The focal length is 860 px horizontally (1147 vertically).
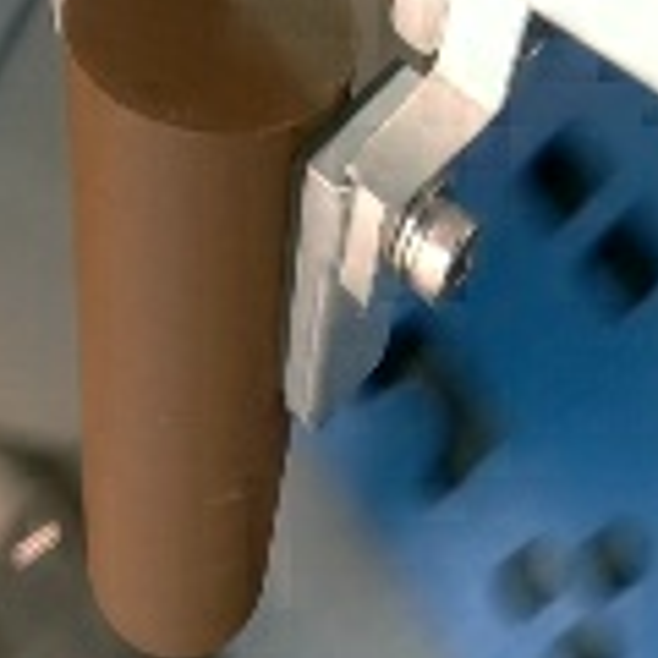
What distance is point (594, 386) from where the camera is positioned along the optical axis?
1.047 ft

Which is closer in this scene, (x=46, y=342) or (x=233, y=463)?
(x=233, y=463)

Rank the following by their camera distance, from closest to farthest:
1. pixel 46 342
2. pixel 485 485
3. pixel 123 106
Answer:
pixel 123 106 → pixel 485 485 → pixel 46 342

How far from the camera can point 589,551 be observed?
1.043 ft

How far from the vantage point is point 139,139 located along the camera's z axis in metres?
0.112

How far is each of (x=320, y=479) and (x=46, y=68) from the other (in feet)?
0.735

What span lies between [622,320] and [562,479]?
0.153 ft

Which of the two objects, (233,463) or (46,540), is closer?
(233,463)

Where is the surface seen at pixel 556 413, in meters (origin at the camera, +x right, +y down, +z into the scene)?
(0.080, 0.023, 0.321)

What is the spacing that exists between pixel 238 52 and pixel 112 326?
37 mm

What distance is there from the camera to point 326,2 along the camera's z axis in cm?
13.2

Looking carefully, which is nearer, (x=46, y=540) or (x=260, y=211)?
(x=260, y=211)

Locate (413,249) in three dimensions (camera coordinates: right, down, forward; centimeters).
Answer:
(1.0, -0.7, 11.1)

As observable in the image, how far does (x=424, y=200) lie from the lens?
4.37 inches

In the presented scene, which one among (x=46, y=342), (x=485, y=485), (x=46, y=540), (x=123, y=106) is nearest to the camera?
(x=123, y=106)

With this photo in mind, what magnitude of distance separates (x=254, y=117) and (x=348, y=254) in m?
0.018

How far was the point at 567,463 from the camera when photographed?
317 mm

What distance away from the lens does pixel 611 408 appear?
1.039ft

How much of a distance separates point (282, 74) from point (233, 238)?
0.018 meters

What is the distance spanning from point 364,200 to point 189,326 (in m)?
0.032

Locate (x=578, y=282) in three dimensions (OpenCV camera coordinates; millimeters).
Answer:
(87, -12, 326)

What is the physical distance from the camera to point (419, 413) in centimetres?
33.1

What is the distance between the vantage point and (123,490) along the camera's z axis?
5.84 inches
